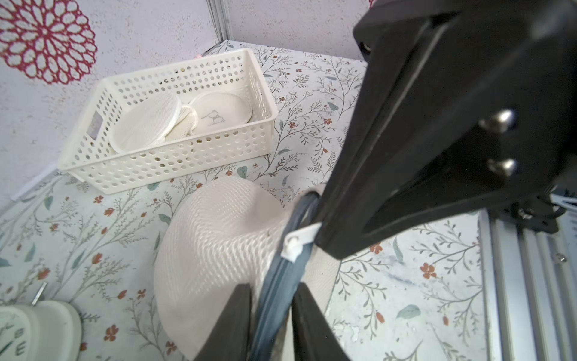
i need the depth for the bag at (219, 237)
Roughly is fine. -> approximately 12 cm
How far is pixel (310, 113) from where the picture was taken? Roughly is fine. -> approximately 44 cm
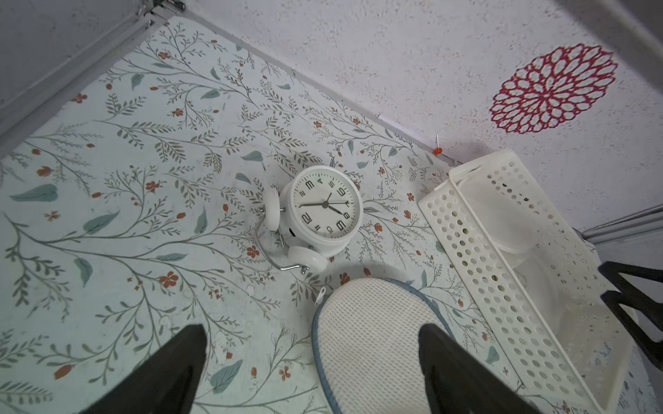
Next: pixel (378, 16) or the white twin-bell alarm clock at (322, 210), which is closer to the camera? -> the white twin-bell alarm clock at (322, 210)
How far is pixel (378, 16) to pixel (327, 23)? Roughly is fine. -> approximately 9 cm
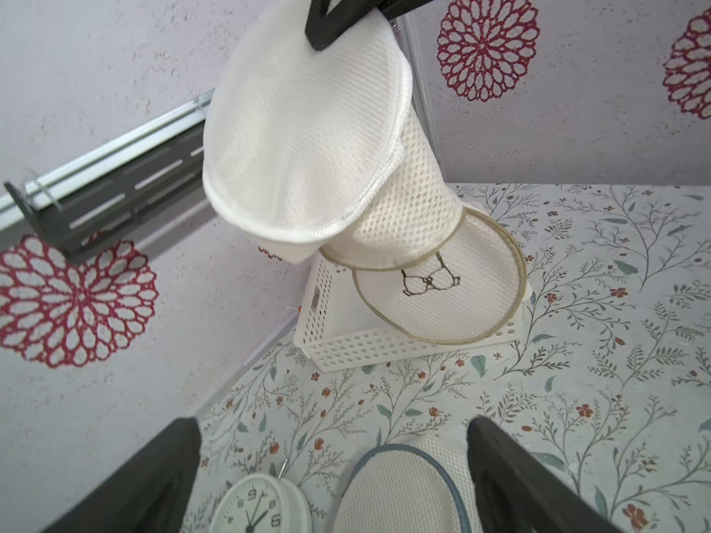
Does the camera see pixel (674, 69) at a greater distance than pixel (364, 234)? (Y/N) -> Y
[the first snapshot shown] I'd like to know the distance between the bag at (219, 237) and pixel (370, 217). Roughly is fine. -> approximately 9 cm
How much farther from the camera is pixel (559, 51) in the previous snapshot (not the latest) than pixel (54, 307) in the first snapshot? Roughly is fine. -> 14 cm
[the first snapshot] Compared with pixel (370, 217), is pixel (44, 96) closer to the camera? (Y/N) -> N
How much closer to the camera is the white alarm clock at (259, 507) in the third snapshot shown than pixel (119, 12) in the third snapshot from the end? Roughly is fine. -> 13 cm
